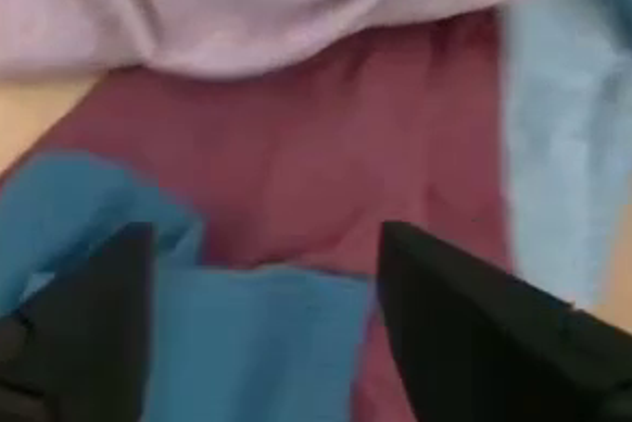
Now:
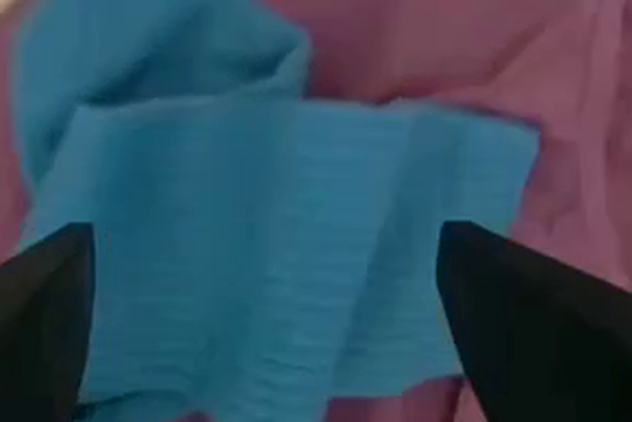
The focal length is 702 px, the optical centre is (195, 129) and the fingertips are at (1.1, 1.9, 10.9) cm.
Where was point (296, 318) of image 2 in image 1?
out of view
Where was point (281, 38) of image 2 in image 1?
[181, 221]
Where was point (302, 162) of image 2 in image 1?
[199, 312]
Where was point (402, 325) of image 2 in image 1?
out of view
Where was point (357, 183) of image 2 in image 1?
[233, 327]
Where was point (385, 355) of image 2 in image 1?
out of view
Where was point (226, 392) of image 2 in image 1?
out of view
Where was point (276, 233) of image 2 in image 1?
[180, 369]
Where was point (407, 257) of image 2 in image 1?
[279, 383]
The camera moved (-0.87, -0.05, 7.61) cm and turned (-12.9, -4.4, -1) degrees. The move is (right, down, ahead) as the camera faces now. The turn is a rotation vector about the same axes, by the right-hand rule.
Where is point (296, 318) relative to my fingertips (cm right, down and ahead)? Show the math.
Same point in image 1: out of view, so can't triangulate
Estimated depth ≈ 16.1 cm
Right of the camera = (x - centre x) × depth / focal length = (296 - 195) × 16.1 / 702 = 2.3 cm
Down from the camera = (y - centre y) × depth / focal length = (318 - 129) × 16.1 / 702 = 4.3 cm
Offset = (right, down, depth) - fingertips = (2.3, 4.3, 16.1) - (1.1, 1.9, 10.9) = (1.2, 2.4, 5.2) cm
Between the fingers? no
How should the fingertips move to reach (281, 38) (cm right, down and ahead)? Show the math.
Same point in image 1: (181, 221)
Lens distortion: small
Corrected for the turn = (181, 221) rotated by (12.9, 4.4, 1) degrees = (235, 62)
Shift in x = 235 - 281 = -46 px
Pixels from centre = 235 - 195 = 40 px
Depth = (focal length × move right - pixels from centre × move ahead) / shift = (702 × (-0.87) - 40 × 7.61) / (-46) = (-610.74 - 304.4) / (-46) = -915.14 / (-46) = 19.9 cm
Right of the camera = (x - centre x) × depth / focal length = (281 - 195) × 19.9 / 702 = 2.4 cm
Down from the camera = (y - centre y) × depth / focal length = (38 - 129) × 19.9 / 702 = -2.6 cm
Offset = (right, down, depth) - fingertips = (2.4, -2.6, 19.9) - (1.1, 1.9, 10.9) = (1.3, -4.5, 9.0) cm
Between the fingers? no
